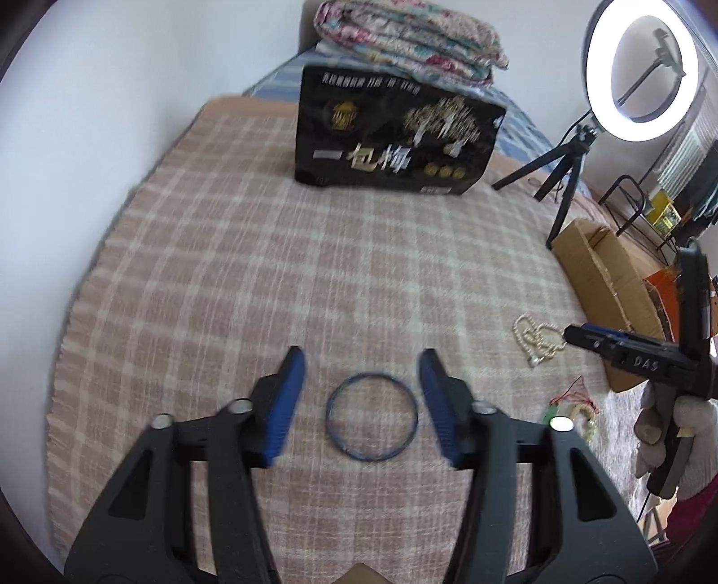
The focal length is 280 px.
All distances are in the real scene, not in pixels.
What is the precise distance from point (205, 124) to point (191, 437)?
44.5cm

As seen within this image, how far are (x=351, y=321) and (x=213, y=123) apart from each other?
38.0 cm

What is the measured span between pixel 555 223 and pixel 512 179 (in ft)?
0.331

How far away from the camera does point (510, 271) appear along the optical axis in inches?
11.78

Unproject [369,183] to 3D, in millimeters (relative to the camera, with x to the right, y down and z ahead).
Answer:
(11, -117, 311)

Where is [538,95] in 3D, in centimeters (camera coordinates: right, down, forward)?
(108.2, -113.6, 112.2)

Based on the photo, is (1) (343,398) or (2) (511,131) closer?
(1) (343,398)

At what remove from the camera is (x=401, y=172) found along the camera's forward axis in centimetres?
30.5

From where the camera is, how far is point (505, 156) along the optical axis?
48.8cm

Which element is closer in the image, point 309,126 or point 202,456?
point 202,456

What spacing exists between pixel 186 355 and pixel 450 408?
191 millimetres

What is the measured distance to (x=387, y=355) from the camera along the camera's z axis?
0.216 m

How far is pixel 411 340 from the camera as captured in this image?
22.7 cm

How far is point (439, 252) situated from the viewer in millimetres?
288

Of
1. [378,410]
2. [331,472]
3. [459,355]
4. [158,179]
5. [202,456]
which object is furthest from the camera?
[158,179]

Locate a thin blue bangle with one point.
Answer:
(373, 455)

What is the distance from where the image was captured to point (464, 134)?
274 mm

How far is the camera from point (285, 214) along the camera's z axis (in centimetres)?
27.1
